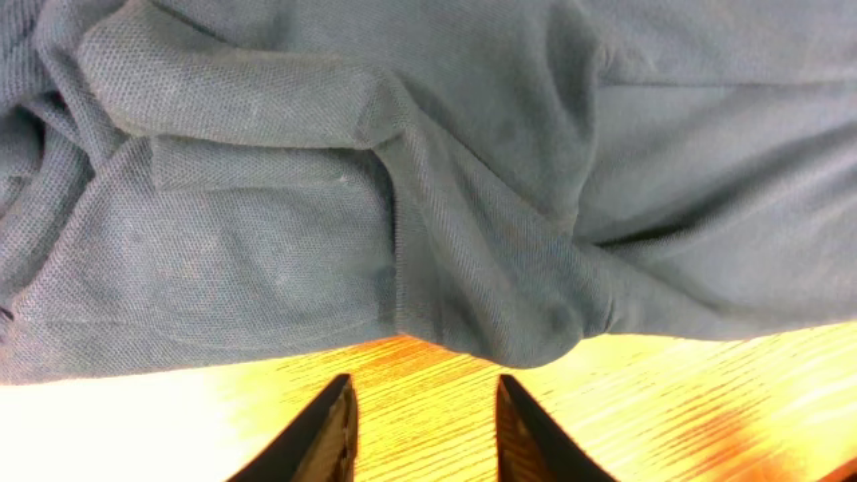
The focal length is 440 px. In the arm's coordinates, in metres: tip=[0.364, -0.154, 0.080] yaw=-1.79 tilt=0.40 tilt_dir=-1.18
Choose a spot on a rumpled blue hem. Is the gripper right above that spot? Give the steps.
Rumpled blue hem: at (401, 229)
Where the gripper would land: (355, 276)
Offset right in the image ≈ 0.017 m
Offset up in the image ≈ 0.020 m
Image right, in the arm's axes = (cos(yaw), sin(yaw)) = (cos(-1.79), sin(-1.79)) = (-0.217, -0.976)
Image up, in the arm's axes = (-sin(yaw), cos(yaw)) = (0.976, -0.217)
Move = offset right × image right + offset up × image up = 0.017 × (-0.217, -0.976) + 0.020 × (0.976, -0.217) = (0.016, -0.021) m
Target = tip + move = (0.364, -0.154) + (0.016, -0.021) = (0.380, -0.175) m
Distance to move = √(0.016² + (-0.021)²) = 0.026 m
Lined up (within 0.02 m)? 0.026 ≥ 0.02, so no
